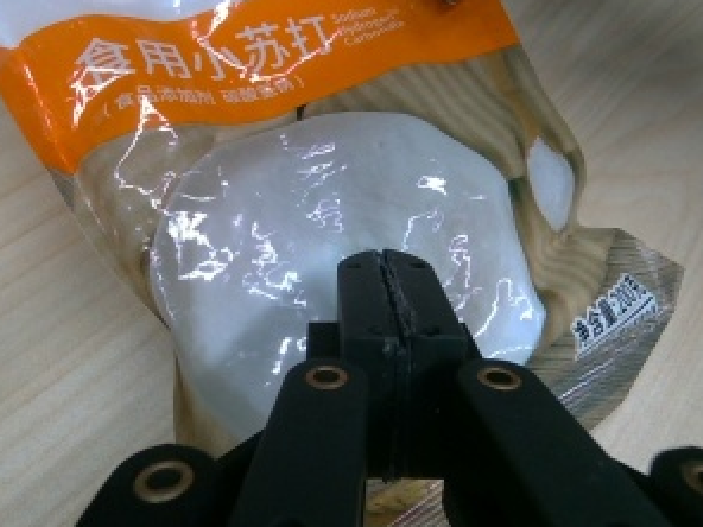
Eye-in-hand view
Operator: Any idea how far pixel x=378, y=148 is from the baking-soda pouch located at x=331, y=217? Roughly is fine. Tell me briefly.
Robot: My estimate is 2cm.
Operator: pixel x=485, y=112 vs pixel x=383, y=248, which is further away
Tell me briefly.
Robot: The more distant is pixel x=485, y=112.
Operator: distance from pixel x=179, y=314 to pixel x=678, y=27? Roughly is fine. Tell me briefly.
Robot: About 24cm, straight-line.
